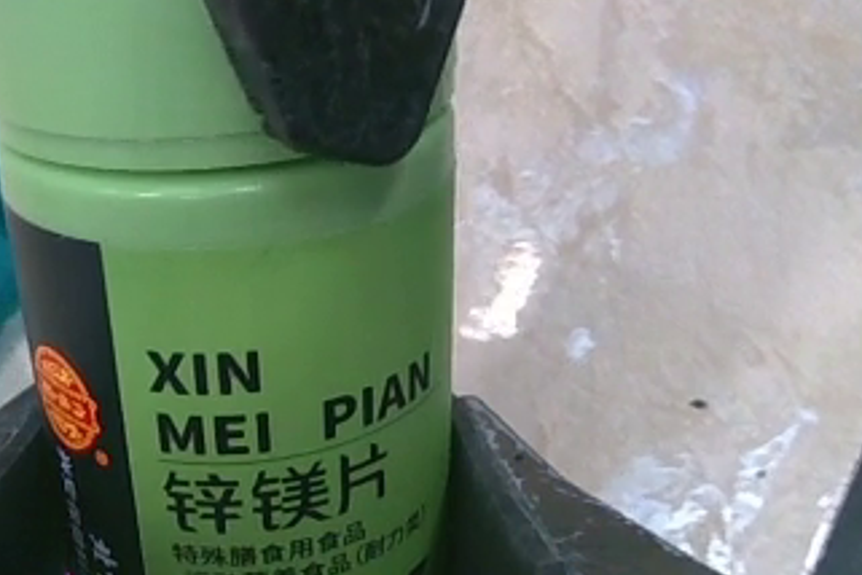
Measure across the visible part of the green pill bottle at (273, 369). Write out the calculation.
Physical size ≈ 4.4 cm
Endpoints: (43, 408), (448, 340)
Apparent size = sqrt((448 - 43)^2 + (408 - 340)^2) = 411 px
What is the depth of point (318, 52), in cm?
8.4
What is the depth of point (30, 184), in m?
0.097
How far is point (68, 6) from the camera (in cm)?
8.7
